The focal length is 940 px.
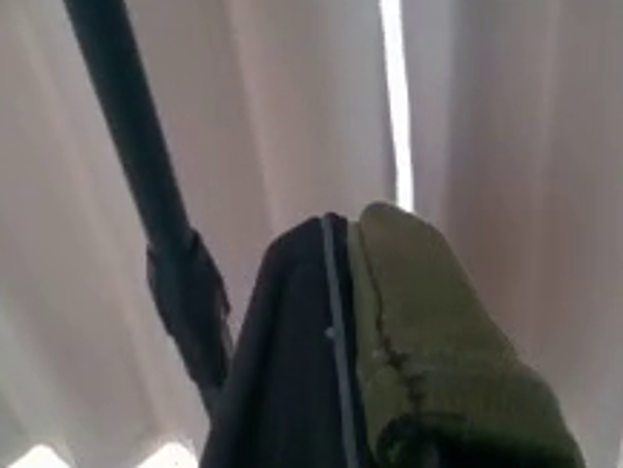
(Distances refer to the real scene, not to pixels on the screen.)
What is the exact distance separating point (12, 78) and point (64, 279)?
9.82 inches

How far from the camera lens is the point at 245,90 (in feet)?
2.268

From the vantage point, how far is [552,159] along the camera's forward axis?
0.734m

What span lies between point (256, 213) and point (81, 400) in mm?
399

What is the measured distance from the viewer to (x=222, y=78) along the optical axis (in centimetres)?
68.1

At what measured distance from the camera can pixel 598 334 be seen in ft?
2.962

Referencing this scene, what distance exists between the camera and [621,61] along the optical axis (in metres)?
0.660

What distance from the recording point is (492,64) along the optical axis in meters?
0.659

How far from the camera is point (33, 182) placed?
0.771m

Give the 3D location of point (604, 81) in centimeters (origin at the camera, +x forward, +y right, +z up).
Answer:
(67.4, 20.4, 10.6)

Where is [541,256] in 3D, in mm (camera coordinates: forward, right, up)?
(822, 197, -21)

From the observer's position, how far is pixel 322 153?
740 mm

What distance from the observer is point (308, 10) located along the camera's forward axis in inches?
25.15

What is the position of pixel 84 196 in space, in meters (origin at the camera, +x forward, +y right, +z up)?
(0.779, -0.190, 0.031)
